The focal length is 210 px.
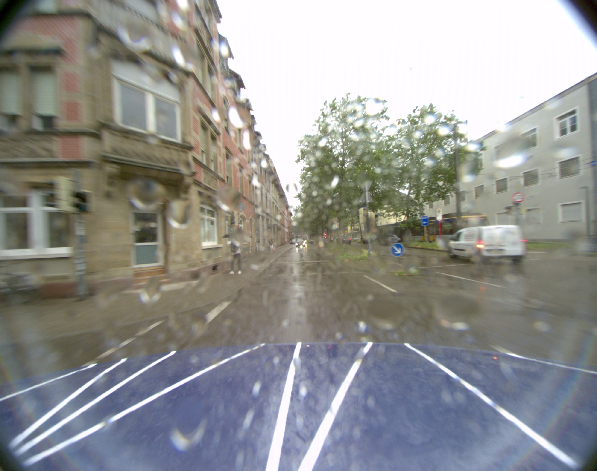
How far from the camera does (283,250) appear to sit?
93.3 feet

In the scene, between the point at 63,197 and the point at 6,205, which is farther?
the point at 6,205

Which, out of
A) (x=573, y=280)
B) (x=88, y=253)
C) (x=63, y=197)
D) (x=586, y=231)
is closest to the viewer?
(x=63, y=197)

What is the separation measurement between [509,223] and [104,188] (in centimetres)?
3384

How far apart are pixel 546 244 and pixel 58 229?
3106cm

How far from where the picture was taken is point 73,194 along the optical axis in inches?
225

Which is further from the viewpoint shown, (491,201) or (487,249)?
(491,201)

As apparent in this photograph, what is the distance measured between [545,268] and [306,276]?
975cm

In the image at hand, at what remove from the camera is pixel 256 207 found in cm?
1962

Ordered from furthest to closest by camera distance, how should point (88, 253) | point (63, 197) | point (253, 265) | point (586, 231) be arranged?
point (586, 231), point (253, 265), point (88, 253), point (63, 197)

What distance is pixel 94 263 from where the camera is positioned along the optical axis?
5932mm

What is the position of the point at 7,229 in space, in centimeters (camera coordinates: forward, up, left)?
(624, 25, 869)

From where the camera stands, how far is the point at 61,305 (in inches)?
227

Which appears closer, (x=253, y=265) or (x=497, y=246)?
(x=497, y=246)

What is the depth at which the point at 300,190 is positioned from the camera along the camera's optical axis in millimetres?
30365

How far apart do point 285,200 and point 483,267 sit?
150 ft

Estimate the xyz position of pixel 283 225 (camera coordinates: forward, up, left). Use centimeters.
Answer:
(4862, 292, 371)

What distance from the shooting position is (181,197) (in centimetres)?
726

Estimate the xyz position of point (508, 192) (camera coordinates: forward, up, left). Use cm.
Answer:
(2321, 501, -2316)

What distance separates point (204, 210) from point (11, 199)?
5.24 meters

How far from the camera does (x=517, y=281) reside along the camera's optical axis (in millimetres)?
8625

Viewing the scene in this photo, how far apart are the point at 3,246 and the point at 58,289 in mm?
2278

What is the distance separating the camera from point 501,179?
24193 mm
